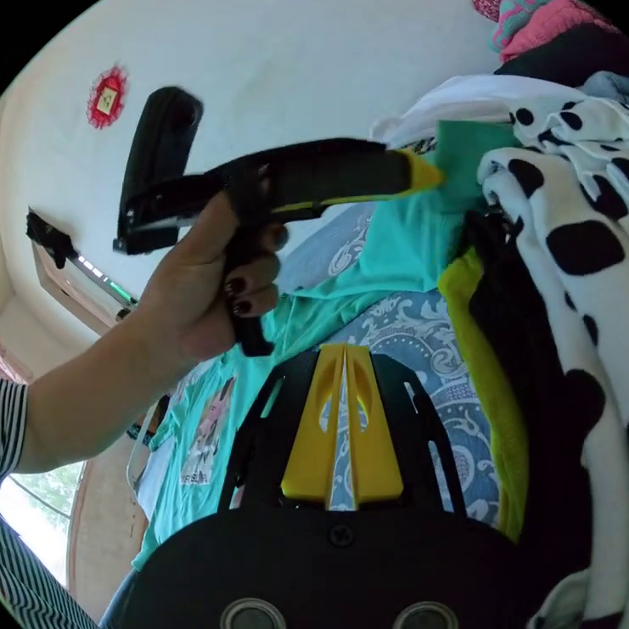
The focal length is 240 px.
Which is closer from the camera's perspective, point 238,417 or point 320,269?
point 238,417

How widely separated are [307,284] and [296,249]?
0.470 metres

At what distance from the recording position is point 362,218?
0.841m

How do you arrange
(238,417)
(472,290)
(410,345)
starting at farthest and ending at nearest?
(238,417) → (410,345) → (472,290)

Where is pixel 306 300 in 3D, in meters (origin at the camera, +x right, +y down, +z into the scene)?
(-0.025, -0.041, 0.675)

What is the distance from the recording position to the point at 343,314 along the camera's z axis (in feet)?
1.566

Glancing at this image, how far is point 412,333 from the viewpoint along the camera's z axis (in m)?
0.327

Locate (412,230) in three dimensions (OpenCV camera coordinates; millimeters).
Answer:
(138, -126, 318)

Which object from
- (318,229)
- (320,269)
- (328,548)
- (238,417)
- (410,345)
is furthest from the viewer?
(318,229)

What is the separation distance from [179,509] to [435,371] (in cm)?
85.6

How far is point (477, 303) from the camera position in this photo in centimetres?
17.5

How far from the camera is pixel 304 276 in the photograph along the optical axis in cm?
88.6

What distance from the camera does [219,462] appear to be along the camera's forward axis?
525 millimetres

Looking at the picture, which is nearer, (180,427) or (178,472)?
(178,472)

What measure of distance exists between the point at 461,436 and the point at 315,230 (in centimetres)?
113.8

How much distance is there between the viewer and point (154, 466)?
42.36 inches

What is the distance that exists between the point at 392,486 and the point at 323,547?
2.6 cm

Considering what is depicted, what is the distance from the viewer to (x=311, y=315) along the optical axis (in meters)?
0.604

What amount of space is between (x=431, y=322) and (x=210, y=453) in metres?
0.680

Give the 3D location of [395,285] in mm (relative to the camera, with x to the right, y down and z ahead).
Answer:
(145, -55, 413)

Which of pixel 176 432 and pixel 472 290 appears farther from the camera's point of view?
pixel 176 432

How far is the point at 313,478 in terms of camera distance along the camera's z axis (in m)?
0.057

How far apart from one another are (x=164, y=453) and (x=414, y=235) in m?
1.491
